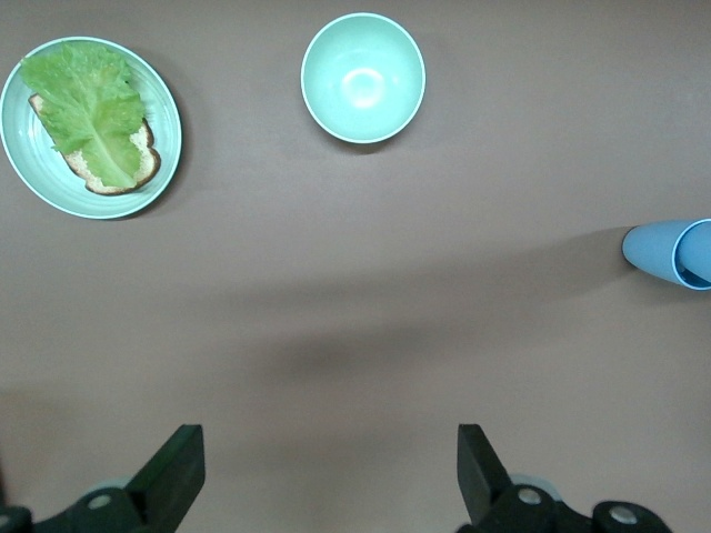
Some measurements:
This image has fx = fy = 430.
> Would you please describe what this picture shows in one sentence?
Seen from above, a grey-brown surface holds a mint-green plate with a slice of bread topped by lettuce, an empty mint-green bowl and a blue cup lying on its side, with two black gripper fingers at the bottom edge.
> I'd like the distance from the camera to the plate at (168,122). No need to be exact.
50 centimeters
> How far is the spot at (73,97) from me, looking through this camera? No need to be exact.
47 centimeters
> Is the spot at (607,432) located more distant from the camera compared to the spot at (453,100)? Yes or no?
Yes
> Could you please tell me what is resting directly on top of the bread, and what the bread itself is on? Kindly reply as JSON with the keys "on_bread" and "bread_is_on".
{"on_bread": "lettuce leaf", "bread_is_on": "plate"}
